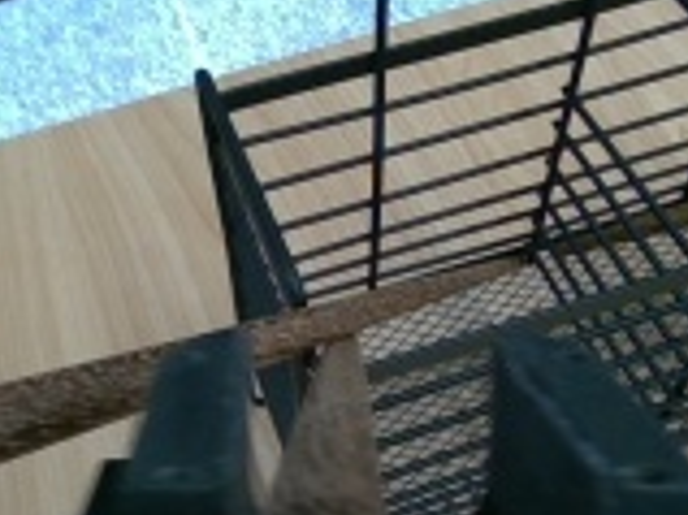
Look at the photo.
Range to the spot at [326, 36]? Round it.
I'd say 140cm.
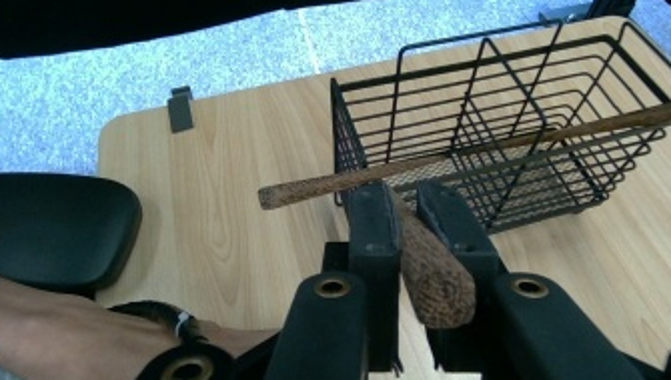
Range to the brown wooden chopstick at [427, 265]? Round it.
I'd say 8cm.
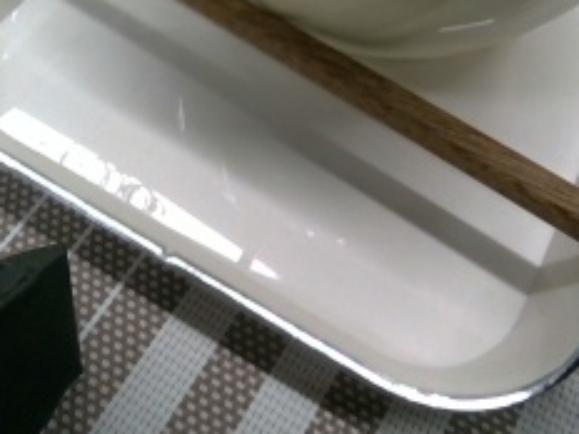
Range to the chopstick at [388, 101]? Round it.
I'd say 10cm.
